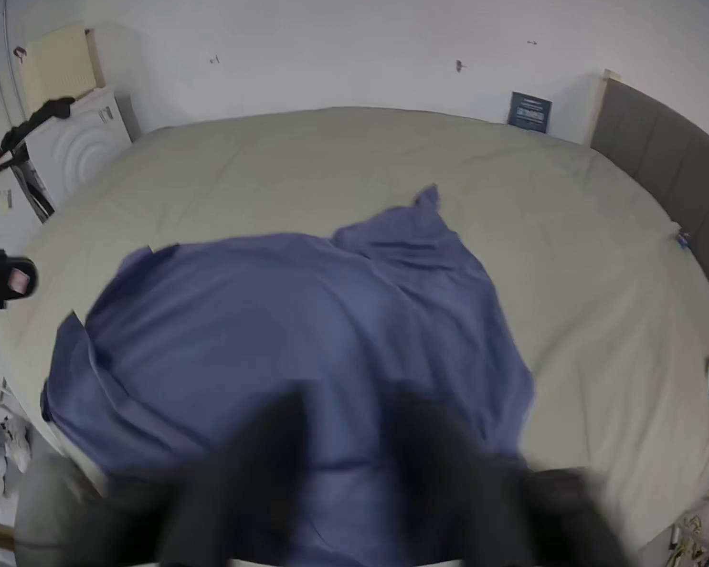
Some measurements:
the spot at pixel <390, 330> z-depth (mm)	281
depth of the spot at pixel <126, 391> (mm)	231
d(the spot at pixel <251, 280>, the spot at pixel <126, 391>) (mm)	218
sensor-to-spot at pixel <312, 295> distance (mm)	308
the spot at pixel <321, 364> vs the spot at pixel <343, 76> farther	spot at pixel <343, 76>
